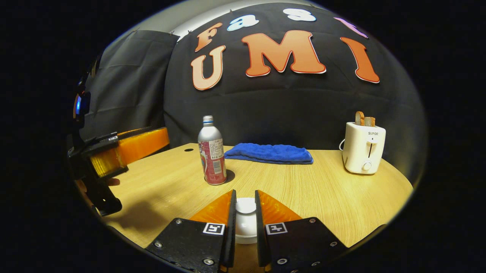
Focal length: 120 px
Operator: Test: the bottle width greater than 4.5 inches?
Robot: no
